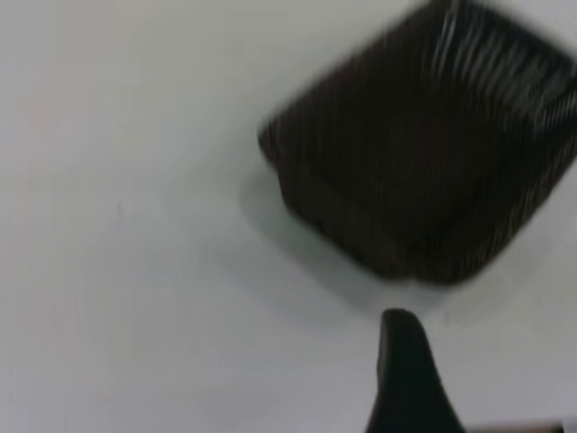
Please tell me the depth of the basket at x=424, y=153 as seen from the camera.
53.4 centimeters

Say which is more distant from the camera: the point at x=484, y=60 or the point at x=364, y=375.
the point at x=484, y=60

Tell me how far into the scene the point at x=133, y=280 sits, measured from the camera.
45.3 centimeters

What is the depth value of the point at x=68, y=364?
41.5 centimeters

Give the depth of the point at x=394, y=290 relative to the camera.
47.4 centimeters

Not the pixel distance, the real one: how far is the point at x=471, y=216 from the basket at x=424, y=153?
8.0 centimeters

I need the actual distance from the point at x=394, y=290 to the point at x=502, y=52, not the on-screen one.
24.2 centimeters

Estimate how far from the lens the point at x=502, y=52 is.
51.3 centimeters

